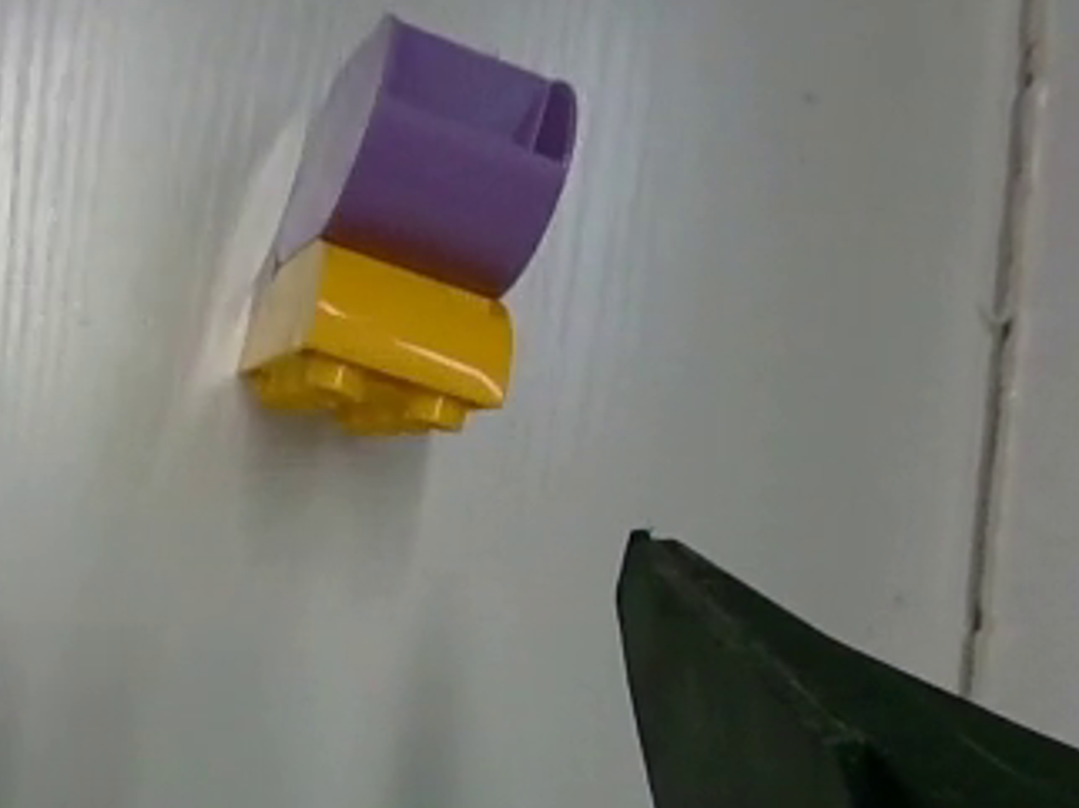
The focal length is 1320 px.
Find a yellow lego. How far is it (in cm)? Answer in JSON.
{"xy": [390, 350], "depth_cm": 19.1}
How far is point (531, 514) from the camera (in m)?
0.257
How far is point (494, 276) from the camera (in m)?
0.204
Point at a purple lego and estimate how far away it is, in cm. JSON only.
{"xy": [433, 142], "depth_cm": 19.4}
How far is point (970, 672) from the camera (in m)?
0.278
